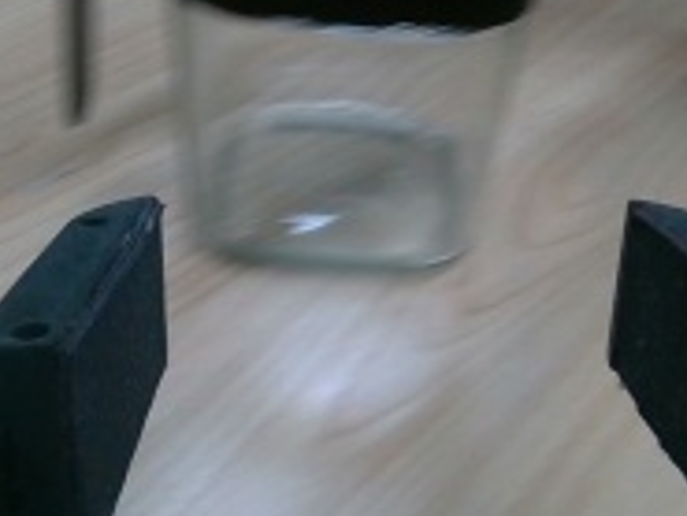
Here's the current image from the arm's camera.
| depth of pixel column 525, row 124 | 25 centimeters |
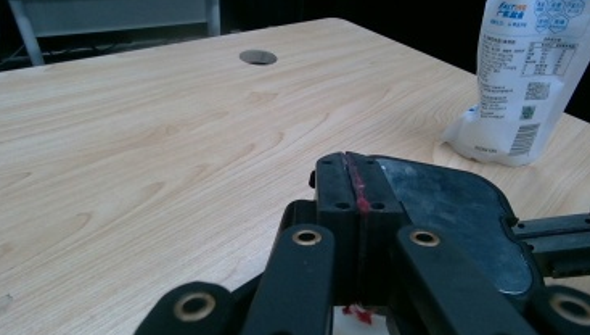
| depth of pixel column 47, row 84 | 35 centimeters |
